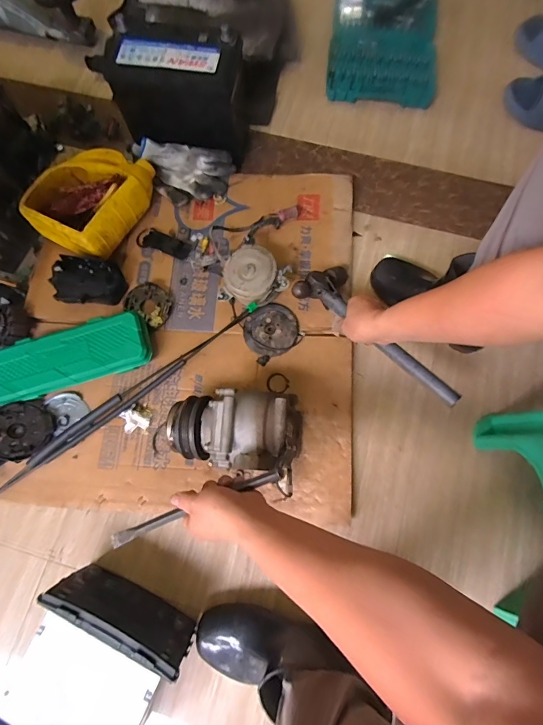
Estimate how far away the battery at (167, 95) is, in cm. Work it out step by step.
Endpoints: (84, 59), (245, 105)
True size ≈ 33.2 cm
Apparent size = sqrt((245 - 84)^2 + (105 - 59)^2) = 167 px
Focal length ≈ 380 px
Distance = focal length * true size / apparent size = 380 * 33.2 / 167 = 75.5 cm
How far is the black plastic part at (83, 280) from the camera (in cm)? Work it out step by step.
Endpoints: (48, 279), (128, 285)
True size ≈ 15.1 cm
Apparent size = sqrt((128 - 48)^2 + (285 - 279)^2) = 80 px
Distance = focal length * true size / apparent size = 380 * 15.1 / 80 = 71.7 cm
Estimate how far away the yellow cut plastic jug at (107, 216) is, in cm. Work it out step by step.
Endpoints: (143, 159), (68, 251)
True size ≈ 23.6 cm
Apparent size = sqrt((143 - 68)^2 + (251 - 159)^2) = 119 px
Distance = focal length * true size / apparent size = 380 * 23.6 / 119 = 75.4 cm
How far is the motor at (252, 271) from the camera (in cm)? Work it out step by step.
Endpoints: (221, 271), (290, 271)
True size ≈ 13.0 cm
Apparent size = 290 - 221 = 69 px
Distance = focal length * true size / apparent size = 380 * 13.0 / 69 = 71.6 cm
